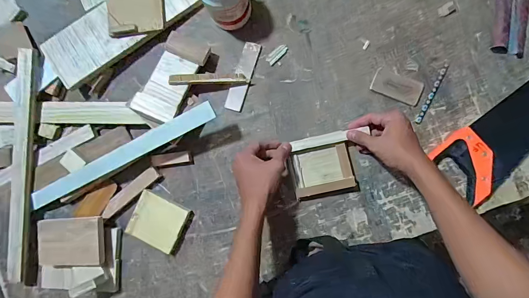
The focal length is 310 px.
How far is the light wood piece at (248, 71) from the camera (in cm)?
58.3
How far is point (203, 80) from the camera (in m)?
0.558
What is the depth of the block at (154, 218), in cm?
58.5
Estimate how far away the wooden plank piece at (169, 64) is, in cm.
56.2
